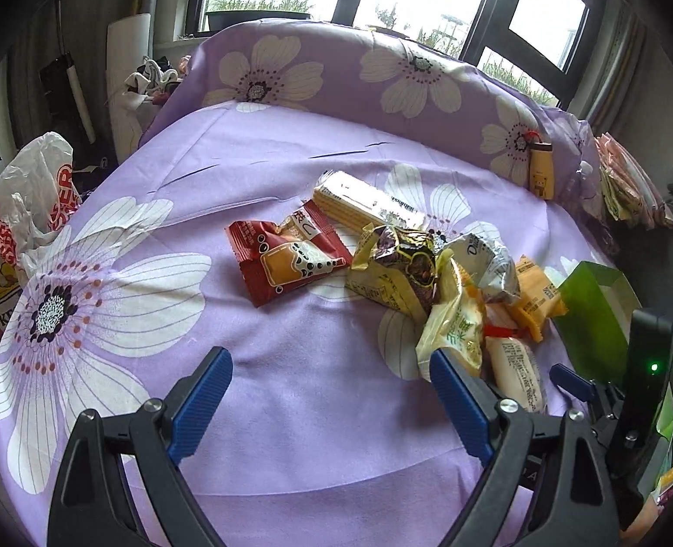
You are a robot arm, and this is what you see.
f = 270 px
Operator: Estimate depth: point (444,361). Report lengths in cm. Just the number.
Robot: 9.9
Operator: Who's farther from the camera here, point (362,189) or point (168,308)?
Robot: point (362,189)
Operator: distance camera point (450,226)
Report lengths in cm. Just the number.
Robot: 27.5
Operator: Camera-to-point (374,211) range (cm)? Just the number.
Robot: 22.6
